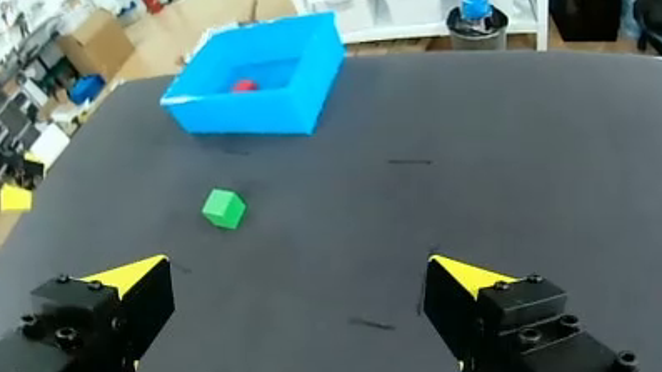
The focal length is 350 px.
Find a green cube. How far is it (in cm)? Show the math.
Pixel: (225, 209)
Endpoints: (205, 199), (243, 218)
Size in the image = sqrt((243 - 205)^2 + (218 - 199)^2) = 42 px
Physical size ≈ 4.5 cm
Distance = focal length * physical size / size in the image = 350 * 4.5 / 42 = 37.5 cm
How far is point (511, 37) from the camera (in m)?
1.403
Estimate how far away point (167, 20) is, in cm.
342.8
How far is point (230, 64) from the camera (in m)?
0.592
